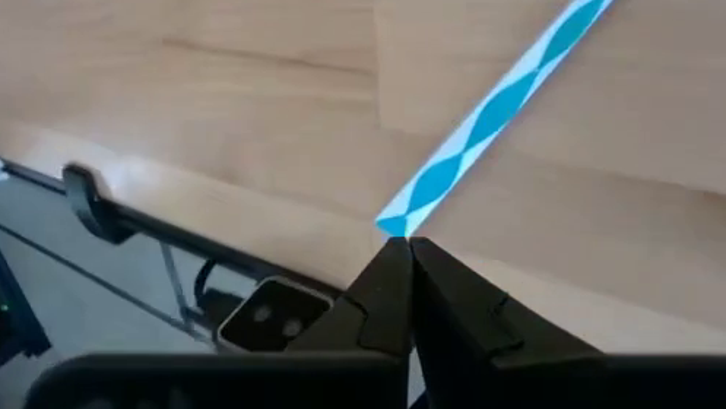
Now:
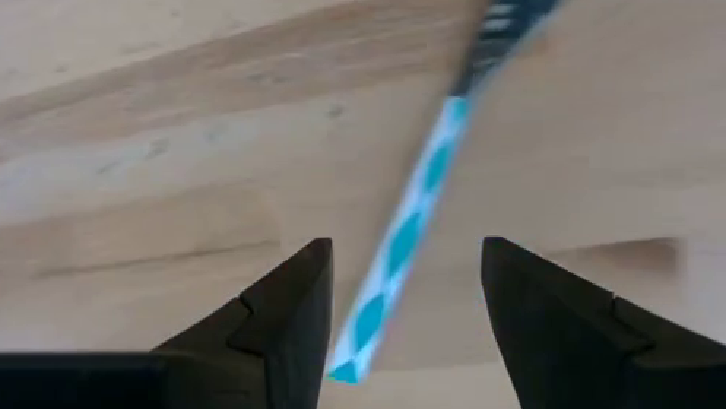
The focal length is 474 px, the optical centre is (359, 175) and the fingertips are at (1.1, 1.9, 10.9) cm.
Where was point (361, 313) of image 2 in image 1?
[425, 172]
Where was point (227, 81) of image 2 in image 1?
out of view
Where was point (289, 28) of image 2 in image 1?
out of view
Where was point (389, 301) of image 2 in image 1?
[462, 169]
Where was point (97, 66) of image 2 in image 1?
out of view
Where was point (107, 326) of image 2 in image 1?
[211, 115]
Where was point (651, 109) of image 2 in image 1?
out of view
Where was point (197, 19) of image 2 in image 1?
out of view
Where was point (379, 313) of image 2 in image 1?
[447, 177]
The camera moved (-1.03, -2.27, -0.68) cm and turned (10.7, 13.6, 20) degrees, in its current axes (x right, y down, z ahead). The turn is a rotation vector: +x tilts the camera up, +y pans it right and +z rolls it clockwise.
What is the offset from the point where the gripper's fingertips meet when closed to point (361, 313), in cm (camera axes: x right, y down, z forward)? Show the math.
Same point in image 1: (425, 172)
Lens distortion: small
Without the rotation = (425, 172) rotated by (-10.7, -13.6, -20) degrees = (325, 257)
Parallax in y = 257 - 313 = -56 px
Pixels from centre = 257 - 175 = 82 px
Depth = (focal length * move down - pixels from centre * move ahead) / parallax = (474 * (-2.27) - 82 * (-0.68)) / (-56) = (-1075.98 - (-55.76)) / (-56) = -1020.22 / (-56) = 18.2 cm
Right of the camera = (x - centre x) * depth / focal length = (361 - 359) * 18.2 / 474 = 0.1 cm
Down from the camera = (y - centre y) * depth / focal length = (313 - 175) * 18.2 / 474 = 5.3 cm
Offset = (right, down, depth) - fingertips = (0.1, 5.3, 18.2) - (1.1, 1.9, 10.9) = (-1.0, 3.4, 7.3) cm
Between the fingers? no
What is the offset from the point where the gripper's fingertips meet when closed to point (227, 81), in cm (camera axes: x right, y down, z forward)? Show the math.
Same point in image 1: out of view, so can't triangulate
Depth: about 15.0 cm
Right of the camera = (x - centre x) * depth / focal length = (227 - 359) * 15.0 / 474 = -4.2 cm
Down from the camera = (y - centre y) * depth / focal length = (81 - 175) * 15.0 / 474 = -3.0 cm
Offset = (right, down, depth) - fingertips = (-4.2, -3.0, 15.0) - (1.1, 1.9, 10.9) = (-5.3, -4.9, 4.1) cm
Between the fingers? no
